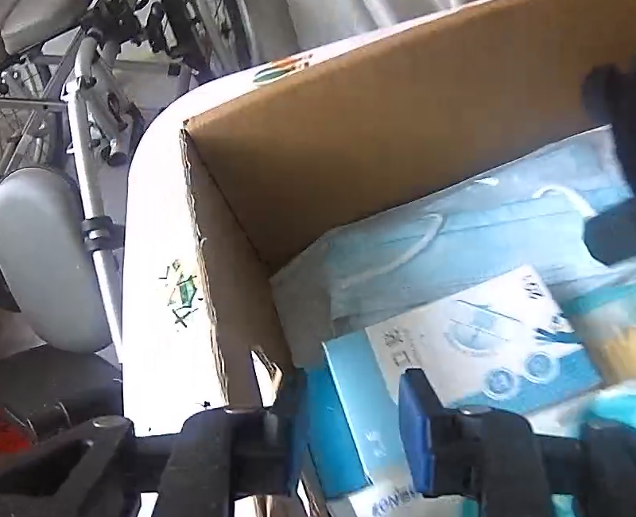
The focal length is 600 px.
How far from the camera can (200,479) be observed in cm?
7.8

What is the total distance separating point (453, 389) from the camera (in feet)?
0.807

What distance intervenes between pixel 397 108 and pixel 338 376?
141 mm

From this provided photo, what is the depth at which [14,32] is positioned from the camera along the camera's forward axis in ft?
2.210

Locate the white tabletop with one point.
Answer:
(158, 275)

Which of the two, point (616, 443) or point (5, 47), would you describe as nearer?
point (616, 443)

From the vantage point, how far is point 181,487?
7.5cm

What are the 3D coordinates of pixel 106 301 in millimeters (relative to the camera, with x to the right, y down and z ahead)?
(-221, 46, 595)

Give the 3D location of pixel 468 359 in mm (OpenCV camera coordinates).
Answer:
(66, 45, 253)

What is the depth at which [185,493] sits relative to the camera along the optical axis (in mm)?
73

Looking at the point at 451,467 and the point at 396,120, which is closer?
the point at 451,467

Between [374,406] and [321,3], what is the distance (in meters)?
0.999

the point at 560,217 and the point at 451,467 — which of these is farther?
the point at 560,217

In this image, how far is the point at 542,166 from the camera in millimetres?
320

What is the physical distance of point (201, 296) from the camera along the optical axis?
0.725ft

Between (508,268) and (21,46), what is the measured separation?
694 millimetres

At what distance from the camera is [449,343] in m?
0.266
